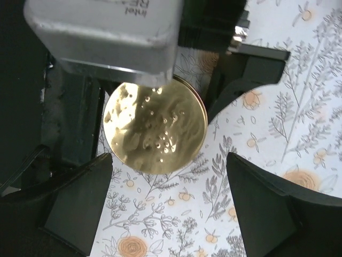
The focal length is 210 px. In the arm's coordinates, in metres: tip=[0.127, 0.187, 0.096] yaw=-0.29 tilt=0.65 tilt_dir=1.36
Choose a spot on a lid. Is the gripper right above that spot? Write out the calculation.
Lid: pixel (155, 125)
Where the gripper would land: (171, 145)
Offset right in the picture ≈ -0.013 m
Offset up in the picture ≈ 0.017 m
Picture right, in the arm's axes = (cos(yaw), sin(yaw)) = (cos(-0.29), sin(-0.29)) = (0.958, -0.286)
Picture up, in the arm's axes = (-sin(yaw), cos(yaw)) = (0.286, 0.958)
Move = offset right × picture right + offset up × picture up = -0.013 × (0.958, -0.286) + 0.017 × (0.286, 0.958) = (-0.008, 0.020) m
Goal = tip + move = (0.127, 0.187) + (-0.008, 0.020) = (0.119, 0.207) m
Length of the move = √((-0.008)² + 0.020²) = 0.022 m
Lined up (within 0.02 m)? 0.022 ≥ 0.02, so no
